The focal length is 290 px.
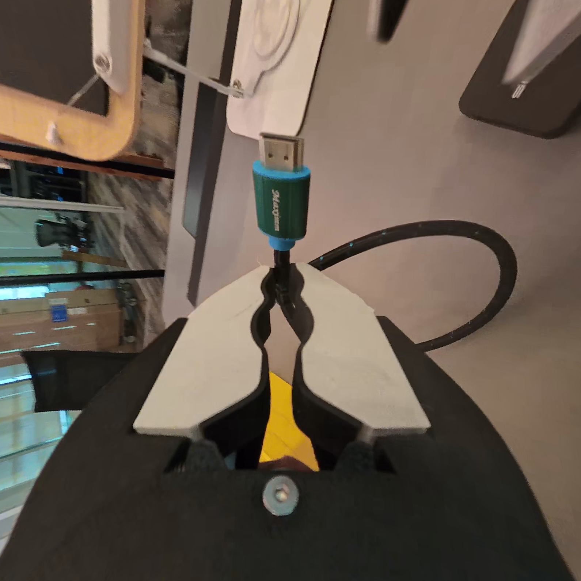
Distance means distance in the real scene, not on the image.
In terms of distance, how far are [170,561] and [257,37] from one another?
1.462 ft

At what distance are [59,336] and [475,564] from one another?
4.136 meters

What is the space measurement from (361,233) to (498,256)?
0.454ft

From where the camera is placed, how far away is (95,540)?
0.043 m

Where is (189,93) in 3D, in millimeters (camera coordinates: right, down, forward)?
(-180, -349, 513)

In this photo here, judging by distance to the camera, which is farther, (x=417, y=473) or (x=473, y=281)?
(x=473, y=281)

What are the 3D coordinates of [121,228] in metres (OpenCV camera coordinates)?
(-2.360, -0.868, 4.018)

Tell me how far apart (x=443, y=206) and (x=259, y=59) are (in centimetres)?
28.7

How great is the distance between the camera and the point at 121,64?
22.6cm

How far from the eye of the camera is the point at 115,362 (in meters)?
0.986

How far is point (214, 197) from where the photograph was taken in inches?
18.83

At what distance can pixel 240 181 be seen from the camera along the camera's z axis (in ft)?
1.360

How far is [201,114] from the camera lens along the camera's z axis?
0.484 metres

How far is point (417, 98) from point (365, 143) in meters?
0.049

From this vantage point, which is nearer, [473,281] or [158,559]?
[158,559]

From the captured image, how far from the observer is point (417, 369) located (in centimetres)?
7.7

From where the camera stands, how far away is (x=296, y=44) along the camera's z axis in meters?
0.304

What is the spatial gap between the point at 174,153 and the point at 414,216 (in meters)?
2.573

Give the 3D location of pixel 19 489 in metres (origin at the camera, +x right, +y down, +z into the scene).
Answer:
(-3.483, 2.542, 3.687)

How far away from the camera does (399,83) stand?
0.231 meters
